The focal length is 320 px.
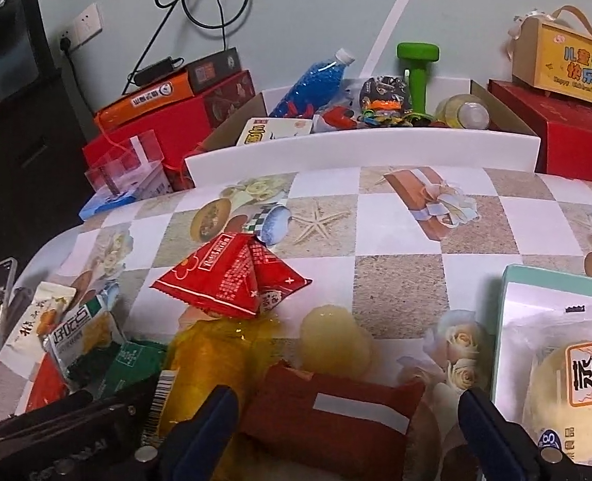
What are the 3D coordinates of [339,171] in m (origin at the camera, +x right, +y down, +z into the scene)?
(0.040, -0.067, 0.300)

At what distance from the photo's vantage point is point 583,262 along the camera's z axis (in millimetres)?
169

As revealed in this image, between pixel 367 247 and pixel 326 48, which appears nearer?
pixel 367 247

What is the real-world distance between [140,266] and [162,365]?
0.15m

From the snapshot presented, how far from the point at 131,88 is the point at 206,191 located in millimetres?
457

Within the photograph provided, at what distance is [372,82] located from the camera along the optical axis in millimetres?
483

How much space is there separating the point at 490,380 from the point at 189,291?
0.17 meters

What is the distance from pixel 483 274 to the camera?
18.6 centimetres

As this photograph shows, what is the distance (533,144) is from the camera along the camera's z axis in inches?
10.32

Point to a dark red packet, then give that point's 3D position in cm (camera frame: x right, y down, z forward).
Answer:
(335, 417), at (1.5, 7.4, 11.7)

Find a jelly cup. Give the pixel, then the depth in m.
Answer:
[335, 340], 0.142 m

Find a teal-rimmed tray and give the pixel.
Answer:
(510, 299)

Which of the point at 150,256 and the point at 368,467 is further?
the point at 150,256

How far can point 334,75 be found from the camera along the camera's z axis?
490 millimetres

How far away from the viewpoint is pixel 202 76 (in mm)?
462

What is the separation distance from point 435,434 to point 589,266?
0.18m

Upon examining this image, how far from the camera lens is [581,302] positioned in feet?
0.44

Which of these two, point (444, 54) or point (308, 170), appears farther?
point (444, 54)

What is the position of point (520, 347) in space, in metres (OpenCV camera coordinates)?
(0.124, 0.055, 0.137)

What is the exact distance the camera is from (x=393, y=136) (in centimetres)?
30.3
